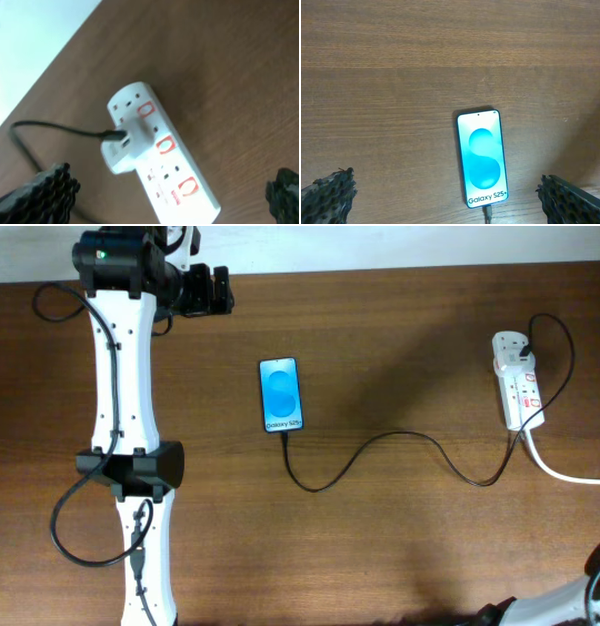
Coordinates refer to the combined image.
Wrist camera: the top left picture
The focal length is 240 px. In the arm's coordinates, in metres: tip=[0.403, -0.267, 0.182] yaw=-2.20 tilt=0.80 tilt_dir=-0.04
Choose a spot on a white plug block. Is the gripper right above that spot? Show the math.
White plug block: at (118, 151)
Where the gripper would land: (264, 155)
Gap right in the image ≈ -0.156 m
Gap up in the image ≈ 0.002 m
Image right, in the arm's axes = (cos(yaw), sin(yaw)) = (cos(-2.20), sin(-2.20)) = (-0.589, -0.808)
Image up, in the arm's axes = (-sin(yaw), cos(yaw)) = (0.808, -0.589)
Move = gap right * image right + gap up * image up = -0.156 * (-0.589, -0.808) + 0.002 * (0.808, -0.589) = (0.093, 0.125) m
Target = tip + move = (0.403, -0.267) + (0.093, 0.125) = (0.496, -0.142) m
Distance to move = sqrt(0.093^2 + 0.125^2) = 0.156 m
Lined up (within 0.02 m)? 0.156 >= 0.02, so no
